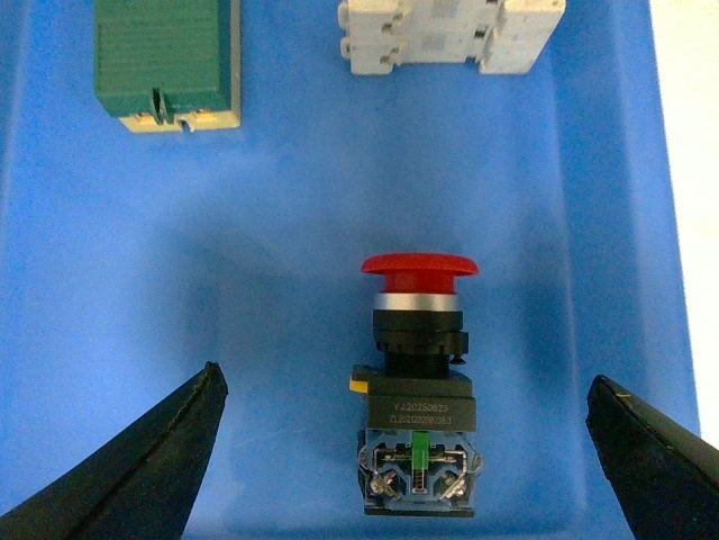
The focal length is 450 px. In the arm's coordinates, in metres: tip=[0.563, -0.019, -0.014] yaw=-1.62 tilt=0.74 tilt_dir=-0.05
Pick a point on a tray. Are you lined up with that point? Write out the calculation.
Tray: at (280, 280)
Spot straight below the gripper: (387, 372)
Gap right in the image ~ -0.038 m
Gap up in the image ~ 0.034 m
Image right, in the arm's axes = (cos(yaw), sin(yaw)) = (cos(-1.62), sin(-1.62)) = (-0.049, -0.999)
Image up, in the arm's axes = (-sin(yaw), cos(yaw)) = (0.999, -0.049)
Move = gap right * image right + gap up * image up = -0.038 * (-0.049, -0.999) + 0.034 * (0.999, -0.049) = (0.036, 0.036) m
Goal = tip + move = (0.563, -0.019) + (0.036, 0.036) = (0.599, 0.017) m
Distance to move = sqrt(0.036**2 + 0.036**2) = 0.051 m
Lined up (within 0.02 m)? 0.051 >= 0.02, so no
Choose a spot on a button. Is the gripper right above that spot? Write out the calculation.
Button: at (417, 395)
Spot straight below the gripper: (387, 372)
Gap right in the image ~ 0.009 m
Gap up in the image ~ -0.007 m
Image right, in the arm's axes = (cos(yaw), sin(yaw)) = (cos(-1.62), sin(-1.62)) = (-0.049, -0.999)
Image up, in the arm's axes = (-sin(yaw), cos(yaw)) = (0.999, -0.049)
Move = gap right * image right + gap up * image up = 0.009 * (-0.049, -0.999) + (-0.007) * (0.999, -0.049) = (-0.007, -0.009) m
Goal = tip + move = (0.563, -0.019) + (-0.007, -0.009) = (0.556, -0.028) m
Distance to move = sqrt((-0.007)**2 + (-0.009)**2) = 0.011 m
Lined up (within 0.02 m)? 0.011 < 0.02, so yes
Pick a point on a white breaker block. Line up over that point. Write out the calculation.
White breaker block: at (449, 34)
Spot straight below the gripper: (387, 372)
Gap right in the image ~ 0.023 m
Gap up in the image ~ 0.121 m
Image right, in the arm's axes = (cos(yaw), sin(yaw)) = (cos(-1.62), sin(-1.62)) = (-0.049, -0.999)
Image up, in the arm's axes = (-sin(yaw), cos(yaw)) = (0.999, -0.049)
Move = gap right * image right + gap up * image up = 0.023 * (-0.049, -0.999) + 0.121 * (0.999, -0.049) = (0.120, -0.029) m
Goal = tip + move = (0.563, -0.019) + (0.120, -0.029) = (0.683, -0.048) m
Distance to move = sqrt(0.120**2 + (-0.029)**2) = 0.123 m
Lined up to begin with (within 0.02 m)? 0.123 >= 0.02, so no
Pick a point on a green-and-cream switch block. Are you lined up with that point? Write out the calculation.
Green-and-cream switch block: at (167, 63)
Spot straight below the gripper: (387, 372)
Gap right in the image ~ -0.075 m
Gap up in the image ~ 0.101 m
Image right, in the arm's axes = (cos(yaw), sin(yaw)) = (cos(-1.62), sin(-1.62)) = (-0.049, -0.999)
Image up, in the arm's axes = (-sin(yaw), cos(yaw)) = (0.999, -0.049)
Move = gap right * image right + gap up * image up = -0.075 * (-0.049, -0.999) + 0.101 * (0.999, -0.049) = (0.105, 0.070) m
Goal = tip + move = (0.563, -0.019) + (0.105, 0.070) = (0.668, 0.051) m
Distance to move = sqrt(0.105**2 + 0.070**2) = 0.126 m
Lined up (within 0.02 m)? 0.126 >= 0.02, so no
